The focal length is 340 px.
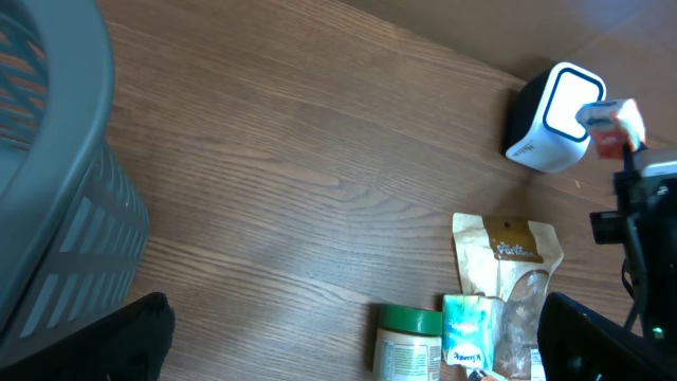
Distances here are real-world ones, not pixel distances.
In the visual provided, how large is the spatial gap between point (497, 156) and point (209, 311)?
42.5cm

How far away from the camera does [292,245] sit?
391 millimetres

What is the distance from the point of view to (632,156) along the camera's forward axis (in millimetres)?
303

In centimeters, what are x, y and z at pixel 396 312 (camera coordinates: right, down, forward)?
(5.7, 12.4, 35.2)

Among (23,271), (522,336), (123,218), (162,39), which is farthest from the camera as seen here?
(522,336)

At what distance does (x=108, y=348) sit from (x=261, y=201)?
1.088 feet

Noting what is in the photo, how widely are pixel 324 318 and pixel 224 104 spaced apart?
27.4 cm

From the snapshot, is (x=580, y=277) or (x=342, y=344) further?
(x=580, y=277)

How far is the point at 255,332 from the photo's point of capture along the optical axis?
1.181 ft

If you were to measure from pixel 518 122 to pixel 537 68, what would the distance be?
107 mm

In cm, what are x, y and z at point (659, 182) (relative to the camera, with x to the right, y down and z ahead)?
(26.5, -0.7, 28.3)

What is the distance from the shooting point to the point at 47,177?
11.8 centimetres

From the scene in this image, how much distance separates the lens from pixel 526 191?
0.492m

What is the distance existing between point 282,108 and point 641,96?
537 mm

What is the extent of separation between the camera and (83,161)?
0.123m

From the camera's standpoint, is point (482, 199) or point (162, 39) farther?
point (482, 199)

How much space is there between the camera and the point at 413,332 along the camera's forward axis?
13.35 inches

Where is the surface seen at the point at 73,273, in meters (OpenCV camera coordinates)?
(-0.144, 0.044, 0.183)

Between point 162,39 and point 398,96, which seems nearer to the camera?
point 162,39

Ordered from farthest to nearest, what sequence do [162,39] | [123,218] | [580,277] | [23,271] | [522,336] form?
[580,277] → [522,336] → [162,39] → [123,218] → [23,271]

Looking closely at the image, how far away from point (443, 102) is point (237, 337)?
15.79 inches

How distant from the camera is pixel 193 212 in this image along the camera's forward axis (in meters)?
0.372

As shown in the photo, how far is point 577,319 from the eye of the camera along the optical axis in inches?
2.98
